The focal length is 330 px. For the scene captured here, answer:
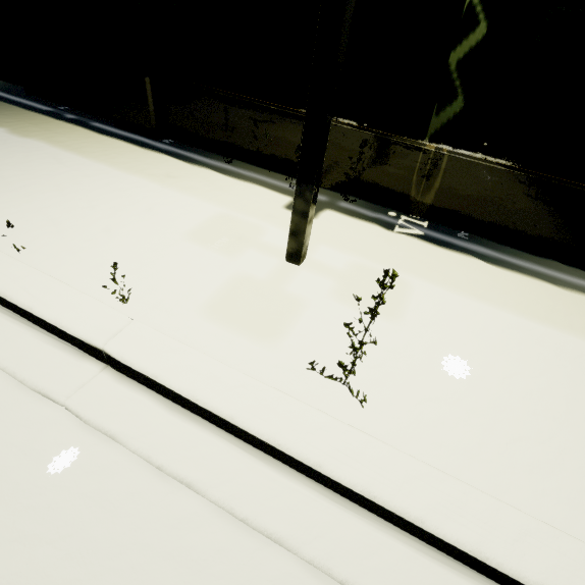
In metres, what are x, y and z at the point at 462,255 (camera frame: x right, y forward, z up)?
(2.15, 4.18, 0.47)

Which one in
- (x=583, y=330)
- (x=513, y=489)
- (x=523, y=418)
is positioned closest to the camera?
(x=513, y=489)

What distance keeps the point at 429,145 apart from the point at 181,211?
3.29m

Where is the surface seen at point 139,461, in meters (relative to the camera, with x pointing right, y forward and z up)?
(-1.02, 2.12, -1.13)

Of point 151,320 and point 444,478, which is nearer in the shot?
point 444,478

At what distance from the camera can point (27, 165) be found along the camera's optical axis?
4497mm

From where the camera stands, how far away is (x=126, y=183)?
4.45m

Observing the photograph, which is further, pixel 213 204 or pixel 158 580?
pixel 213 204

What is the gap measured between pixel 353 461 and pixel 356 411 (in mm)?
385

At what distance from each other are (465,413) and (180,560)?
2126 millimetres

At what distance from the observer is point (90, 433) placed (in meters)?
2.23

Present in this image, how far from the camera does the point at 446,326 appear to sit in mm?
3132

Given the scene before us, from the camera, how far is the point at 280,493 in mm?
2025

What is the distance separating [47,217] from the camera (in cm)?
364

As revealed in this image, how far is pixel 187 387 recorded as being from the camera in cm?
226

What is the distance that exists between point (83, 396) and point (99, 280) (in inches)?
44.0

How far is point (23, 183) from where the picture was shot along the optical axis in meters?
4.11

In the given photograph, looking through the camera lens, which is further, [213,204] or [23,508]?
[213,204]

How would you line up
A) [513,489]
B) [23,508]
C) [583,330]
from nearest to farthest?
[23,508], [513,489], [583,330]

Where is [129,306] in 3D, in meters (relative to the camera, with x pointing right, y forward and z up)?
(-1.41, 2.80, -0.12)

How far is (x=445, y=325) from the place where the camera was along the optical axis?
3.14 metres

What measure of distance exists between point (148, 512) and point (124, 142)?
566cm

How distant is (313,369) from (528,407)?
5.83 ft
